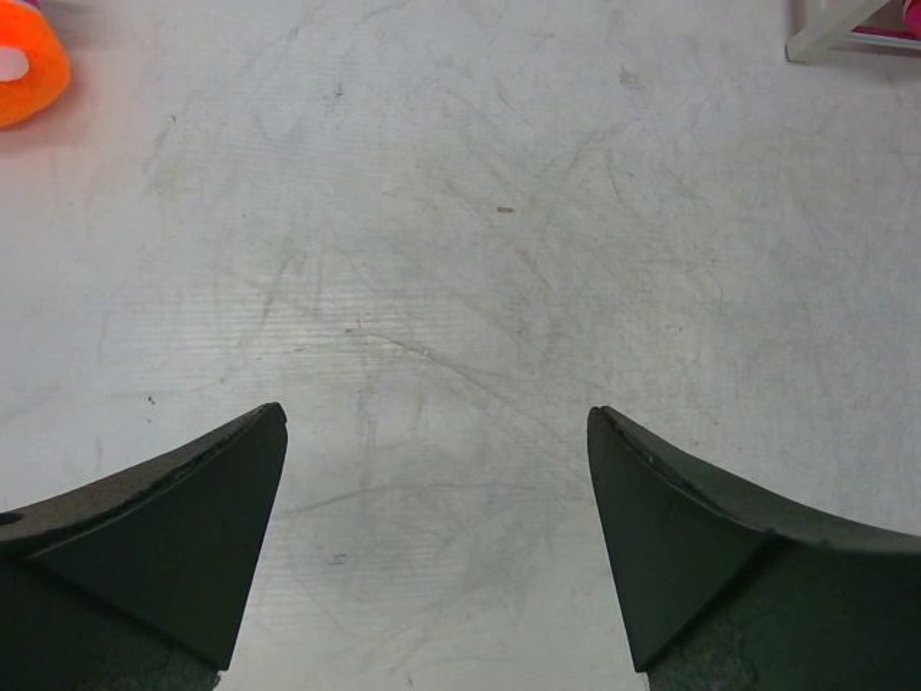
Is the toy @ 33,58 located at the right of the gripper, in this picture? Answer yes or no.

no

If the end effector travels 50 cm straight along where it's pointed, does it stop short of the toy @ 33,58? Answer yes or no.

no

